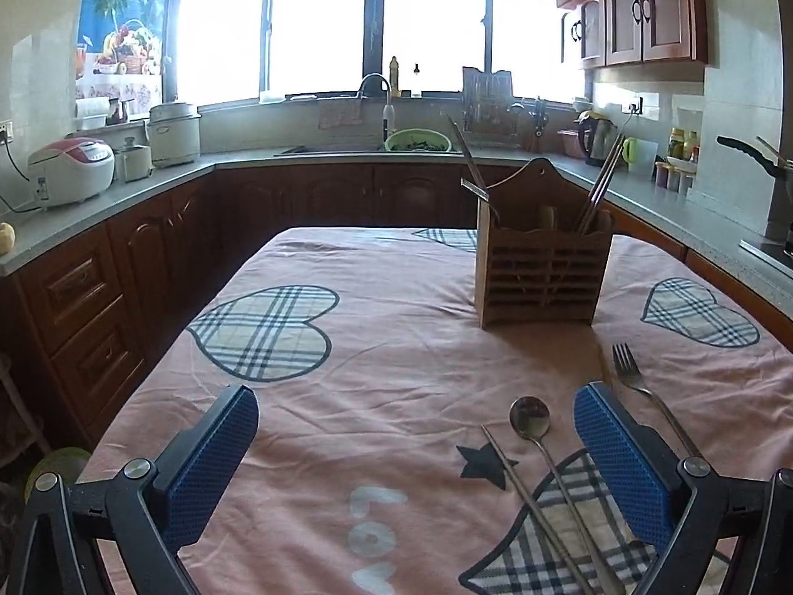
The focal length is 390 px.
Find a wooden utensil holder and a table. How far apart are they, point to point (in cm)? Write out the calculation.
Wooden utensil holder: pixel (539, 273), depth ≈ 41.2 cm
Table: pixel (385, 348), depth ≈ 39.4 cm
Difference across the image ≈ 18.3 cm
Depth difference = 41.2 − 39.4 = 1.8 cm
Total distance = √(difference across the image² + depth difference²) = √(18.3² + 1.8²) = 18.4 cm
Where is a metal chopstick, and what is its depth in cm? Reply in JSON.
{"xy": [536, 511], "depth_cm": 21.6}
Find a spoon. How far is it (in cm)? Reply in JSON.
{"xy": [561, 486], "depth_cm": 23.3}
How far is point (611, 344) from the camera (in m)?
0.396
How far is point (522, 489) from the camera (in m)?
0.233
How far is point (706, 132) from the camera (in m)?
0.892
